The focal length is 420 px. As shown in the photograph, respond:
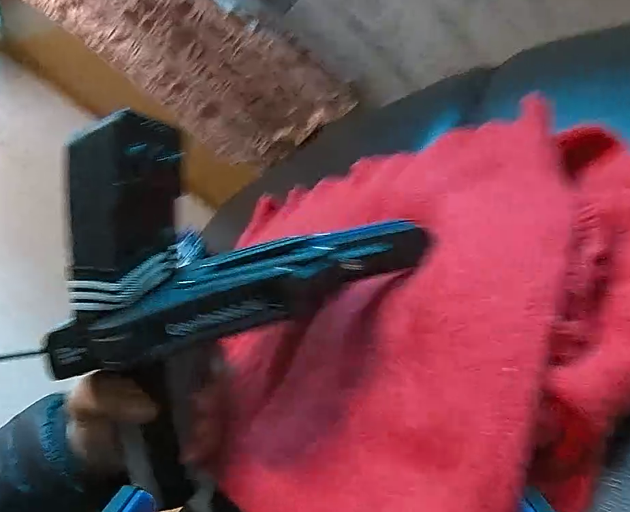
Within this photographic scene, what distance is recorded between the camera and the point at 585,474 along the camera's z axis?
0.301 ft

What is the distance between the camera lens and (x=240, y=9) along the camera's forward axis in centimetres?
69.6

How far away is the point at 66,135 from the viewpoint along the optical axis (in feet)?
5.50

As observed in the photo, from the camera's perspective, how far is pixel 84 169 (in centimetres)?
19.3

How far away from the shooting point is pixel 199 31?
2.537 feet

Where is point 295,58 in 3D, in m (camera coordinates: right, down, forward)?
(-0.039, -0.396, 0.765)

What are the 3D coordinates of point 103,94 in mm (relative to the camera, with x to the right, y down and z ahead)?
(-962, -808, 1679)

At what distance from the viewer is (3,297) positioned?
4.749ft

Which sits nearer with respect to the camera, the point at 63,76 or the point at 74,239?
the point at 74,239

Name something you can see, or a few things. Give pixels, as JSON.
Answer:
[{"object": "folded red sweater", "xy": [430, 364]}]

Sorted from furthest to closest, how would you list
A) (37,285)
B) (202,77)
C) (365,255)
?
(37,285) → (202,77) → (365,255)

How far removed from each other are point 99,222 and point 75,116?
1.96m

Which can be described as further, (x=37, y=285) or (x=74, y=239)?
(x=37, y=285)

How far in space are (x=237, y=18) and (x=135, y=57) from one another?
0.35m

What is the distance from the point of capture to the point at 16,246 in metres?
1.51

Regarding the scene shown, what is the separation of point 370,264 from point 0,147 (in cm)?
201.1

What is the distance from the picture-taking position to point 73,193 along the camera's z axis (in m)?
0.20

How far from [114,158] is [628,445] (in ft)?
0.79
